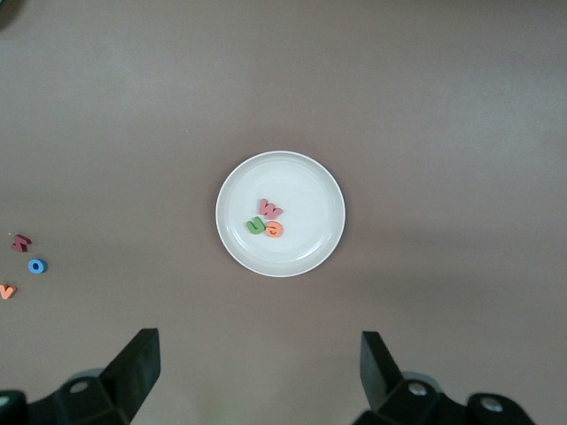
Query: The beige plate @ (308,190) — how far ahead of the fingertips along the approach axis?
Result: 38.2 centimetres
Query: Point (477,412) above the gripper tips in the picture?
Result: no
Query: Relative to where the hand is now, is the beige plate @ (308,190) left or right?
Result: right
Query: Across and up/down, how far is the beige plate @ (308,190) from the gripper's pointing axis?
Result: right 5.0 centimetres, up 5.2 centimetres
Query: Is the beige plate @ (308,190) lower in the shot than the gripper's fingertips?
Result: no
